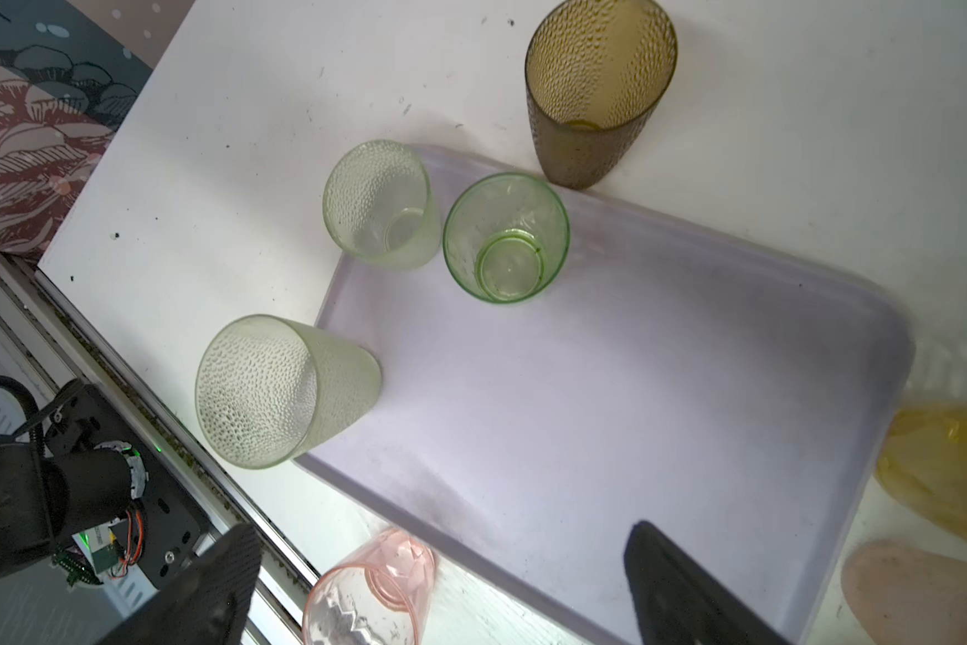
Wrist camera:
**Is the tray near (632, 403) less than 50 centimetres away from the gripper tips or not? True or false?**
true

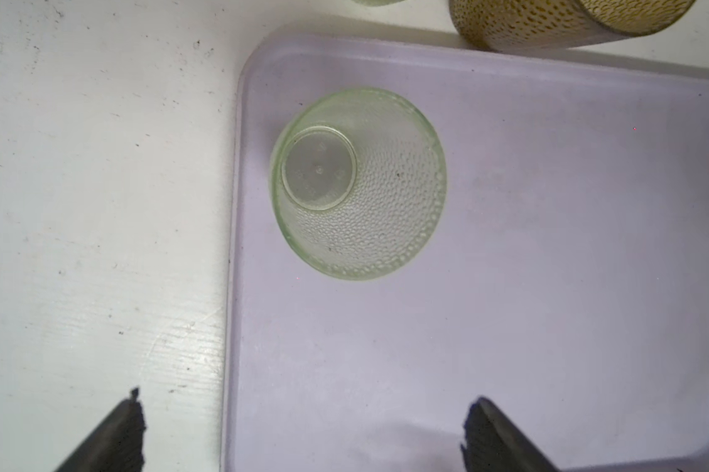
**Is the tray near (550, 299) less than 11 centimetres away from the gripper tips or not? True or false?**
false

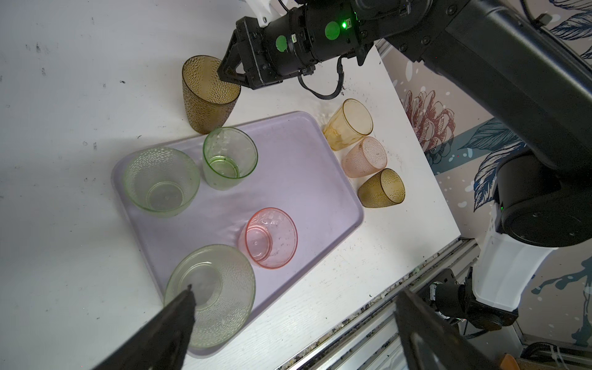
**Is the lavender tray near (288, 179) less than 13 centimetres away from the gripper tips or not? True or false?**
false

